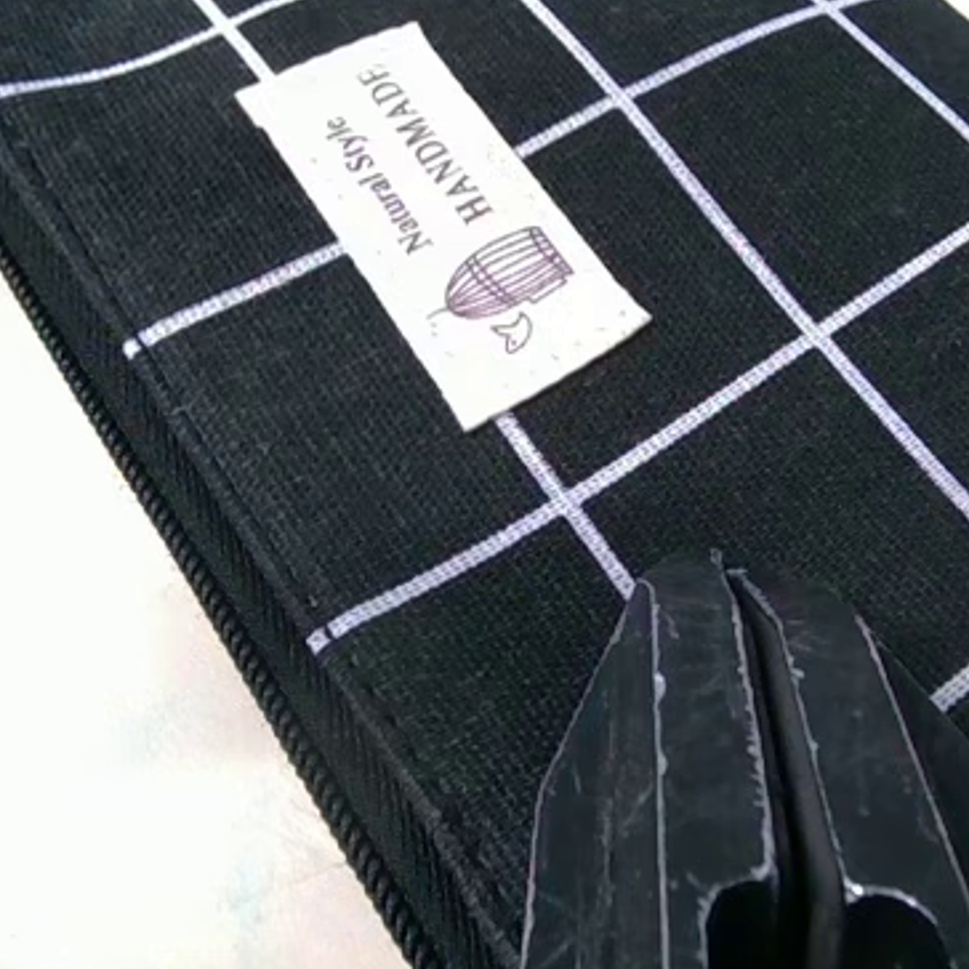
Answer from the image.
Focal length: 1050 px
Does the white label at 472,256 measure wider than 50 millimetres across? No.
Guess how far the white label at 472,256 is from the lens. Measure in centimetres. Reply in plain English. The camera sees the white label at 472,256 at a depth of 11.8 centimetres.
